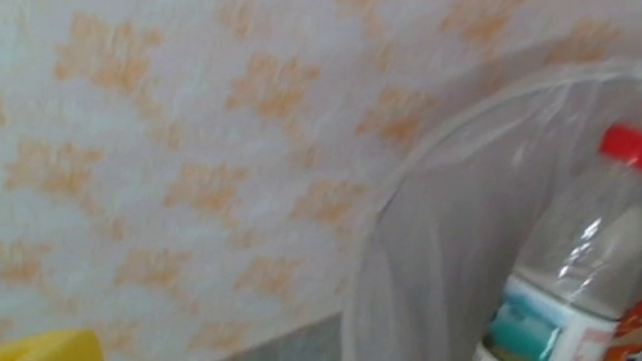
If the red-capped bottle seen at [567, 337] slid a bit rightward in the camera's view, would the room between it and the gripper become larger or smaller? larger
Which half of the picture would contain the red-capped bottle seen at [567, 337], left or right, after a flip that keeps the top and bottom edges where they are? left
